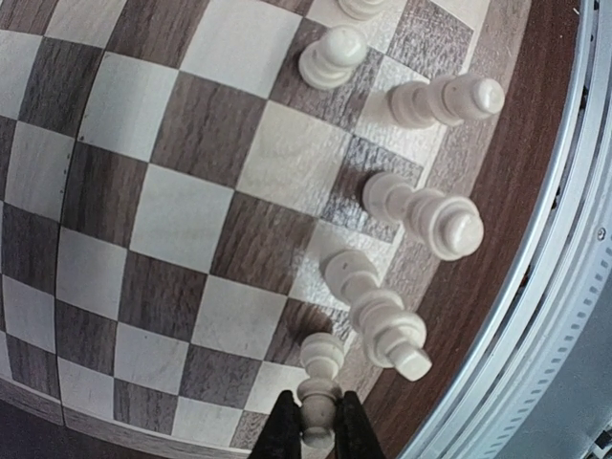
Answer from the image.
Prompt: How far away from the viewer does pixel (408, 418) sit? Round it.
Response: It's 0.19 meters away.

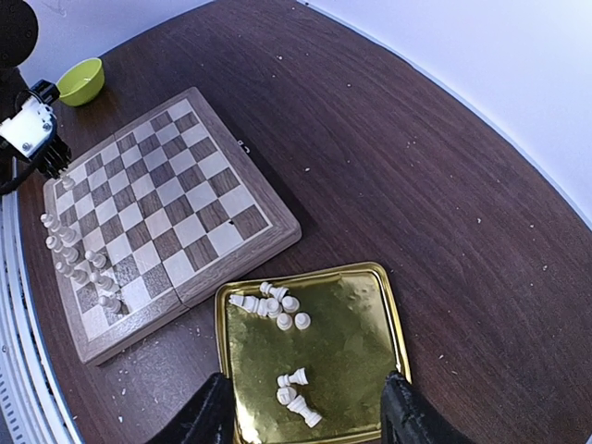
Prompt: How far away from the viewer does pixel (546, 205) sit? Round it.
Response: It's 0.35 meters away.

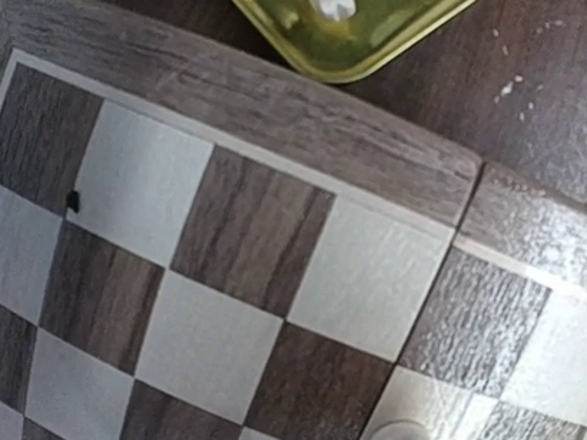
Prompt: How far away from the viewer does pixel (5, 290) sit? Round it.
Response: It's 0.12 meters away.

